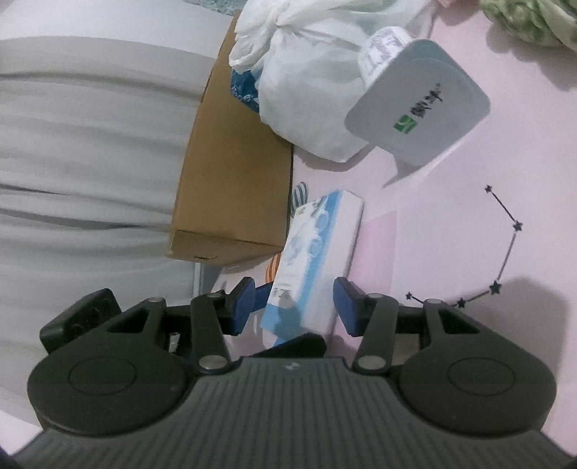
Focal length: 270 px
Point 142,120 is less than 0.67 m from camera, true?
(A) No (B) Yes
(A)
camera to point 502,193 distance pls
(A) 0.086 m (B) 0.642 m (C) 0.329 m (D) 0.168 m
(A)
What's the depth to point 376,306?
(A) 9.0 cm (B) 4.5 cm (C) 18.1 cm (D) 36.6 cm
(A)
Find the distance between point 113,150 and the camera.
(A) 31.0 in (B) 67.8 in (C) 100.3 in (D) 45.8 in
(D)
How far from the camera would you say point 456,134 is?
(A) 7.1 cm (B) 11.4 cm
(B)
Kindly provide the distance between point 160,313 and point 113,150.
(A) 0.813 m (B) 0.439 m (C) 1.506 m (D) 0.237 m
(C)
